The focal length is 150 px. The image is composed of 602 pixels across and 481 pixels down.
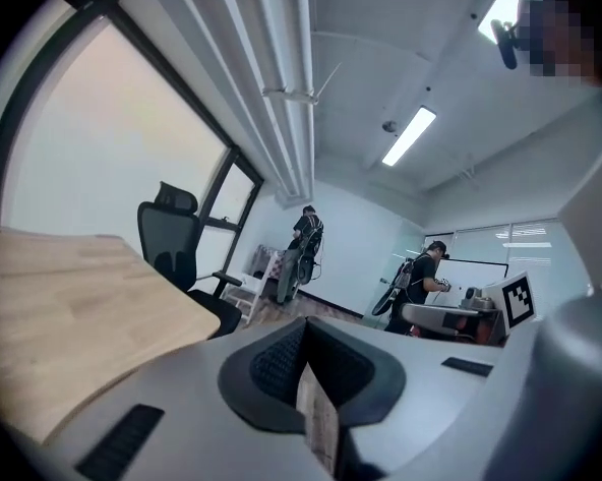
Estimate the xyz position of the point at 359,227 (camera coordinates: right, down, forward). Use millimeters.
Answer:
(1250, -287, 3153)

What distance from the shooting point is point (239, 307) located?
1.74m

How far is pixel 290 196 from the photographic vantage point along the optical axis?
3299 millimetres

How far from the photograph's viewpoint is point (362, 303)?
304.7 centimetres

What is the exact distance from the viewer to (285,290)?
235.1 centimetres

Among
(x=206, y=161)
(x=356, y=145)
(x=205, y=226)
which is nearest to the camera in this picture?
(x=206, y=161)

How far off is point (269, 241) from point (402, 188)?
3279mm

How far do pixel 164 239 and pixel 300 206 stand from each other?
2.74 meters

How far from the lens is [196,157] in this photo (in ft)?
3.70

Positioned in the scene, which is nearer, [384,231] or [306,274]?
[306,274]

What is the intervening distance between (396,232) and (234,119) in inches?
135.69

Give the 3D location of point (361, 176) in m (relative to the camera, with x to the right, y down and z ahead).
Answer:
(1.377, -1.477, 3.233)

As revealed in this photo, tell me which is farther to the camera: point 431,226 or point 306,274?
point 431,226

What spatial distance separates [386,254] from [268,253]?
2.46m

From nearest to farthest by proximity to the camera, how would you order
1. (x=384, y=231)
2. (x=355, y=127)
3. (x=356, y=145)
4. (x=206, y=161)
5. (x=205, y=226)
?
(x=206, y=161), (x=205, y=226), (x=355, y=127), (x=356, y=145), (x=384, y=231)

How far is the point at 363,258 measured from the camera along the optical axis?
122.00 inches

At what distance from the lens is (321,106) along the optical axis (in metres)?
2.07

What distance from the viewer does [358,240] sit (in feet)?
10.29

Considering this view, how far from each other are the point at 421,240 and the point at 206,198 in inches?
160.54

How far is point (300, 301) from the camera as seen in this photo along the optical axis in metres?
2.82

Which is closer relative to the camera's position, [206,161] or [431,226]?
[206,161]

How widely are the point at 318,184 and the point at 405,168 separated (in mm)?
1951

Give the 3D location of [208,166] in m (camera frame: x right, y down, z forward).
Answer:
(-0.913, -0.740, 1.319)
